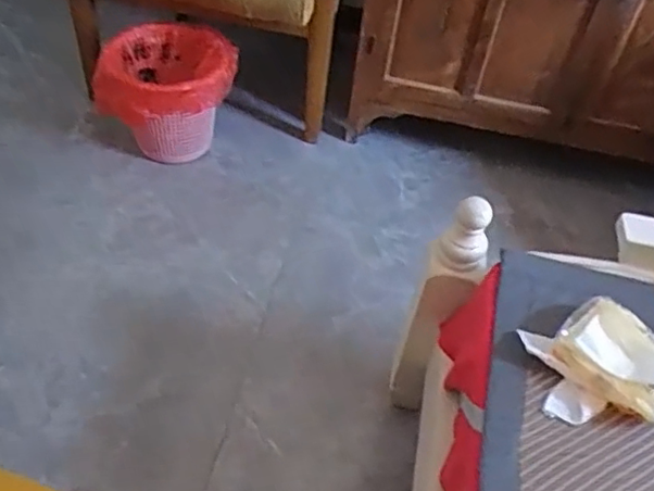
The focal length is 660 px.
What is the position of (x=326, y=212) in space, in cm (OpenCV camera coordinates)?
(-0.1, -7.7, 153.3)

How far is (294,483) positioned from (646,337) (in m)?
0.622

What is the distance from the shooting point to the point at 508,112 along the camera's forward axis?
1562mm

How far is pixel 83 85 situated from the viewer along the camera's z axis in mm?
1734

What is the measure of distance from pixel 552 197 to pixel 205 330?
88.8 cm

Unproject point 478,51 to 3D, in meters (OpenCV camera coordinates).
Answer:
(0.330, -0.423, 1.440)

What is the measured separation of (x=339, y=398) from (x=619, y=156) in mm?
900

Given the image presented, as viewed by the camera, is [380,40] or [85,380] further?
[380,40]

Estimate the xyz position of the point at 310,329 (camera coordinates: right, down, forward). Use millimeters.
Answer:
(-33, 164, 1290)

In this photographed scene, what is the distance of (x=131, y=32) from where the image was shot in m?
1.548

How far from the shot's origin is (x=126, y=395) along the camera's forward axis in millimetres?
1162

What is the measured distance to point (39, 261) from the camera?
52.25 inches

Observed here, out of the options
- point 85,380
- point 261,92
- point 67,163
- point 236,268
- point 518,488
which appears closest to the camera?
point 518,488

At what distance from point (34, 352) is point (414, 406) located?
688 mm

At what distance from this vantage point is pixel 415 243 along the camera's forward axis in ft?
4.882

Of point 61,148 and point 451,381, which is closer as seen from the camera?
point 451,381

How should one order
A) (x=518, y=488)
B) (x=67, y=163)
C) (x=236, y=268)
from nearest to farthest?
(x=518, y=488)
(x=236, y=268)
(x=67, y=163)

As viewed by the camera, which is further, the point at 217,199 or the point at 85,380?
the point at 217,199

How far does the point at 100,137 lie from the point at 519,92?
107.2 cm

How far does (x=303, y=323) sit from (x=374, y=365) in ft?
0.552

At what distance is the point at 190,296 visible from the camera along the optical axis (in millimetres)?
1323

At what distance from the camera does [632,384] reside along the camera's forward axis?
0.666 meters

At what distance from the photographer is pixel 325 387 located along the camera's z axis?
3.928ft
